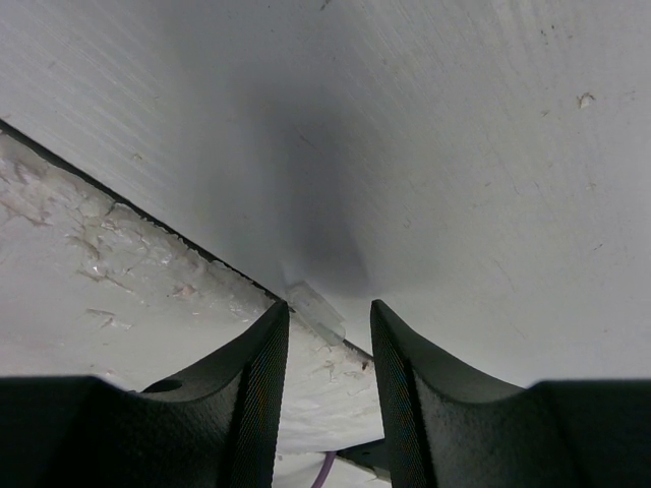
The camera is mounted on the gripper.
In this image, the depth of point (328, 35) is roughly 83 millimeters.
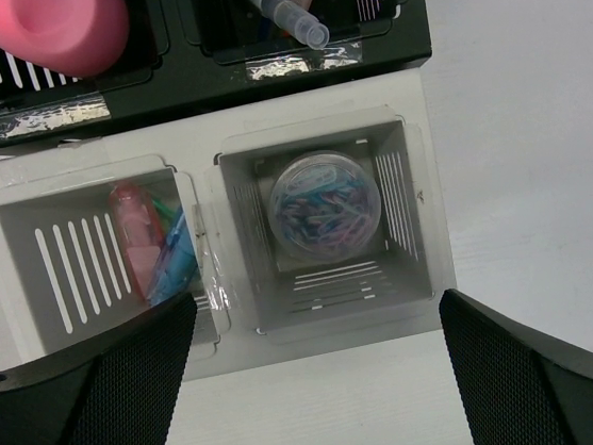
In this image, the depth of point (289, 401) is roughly 319 millimeters.
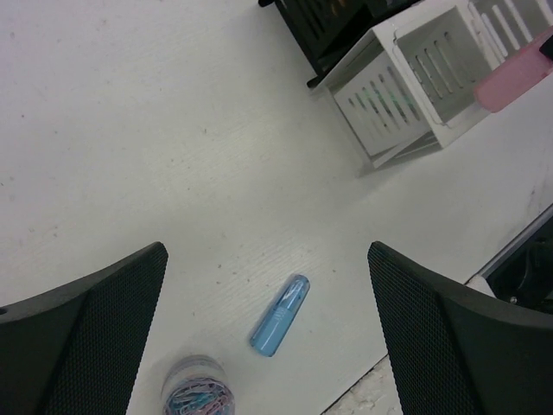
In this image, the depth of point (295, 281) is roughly 341 millimeters.
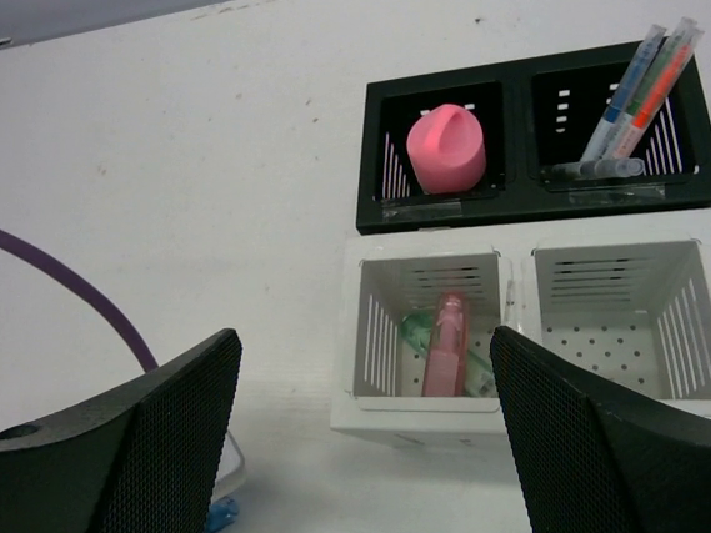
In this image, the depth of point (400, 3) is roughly 528 millimeters.
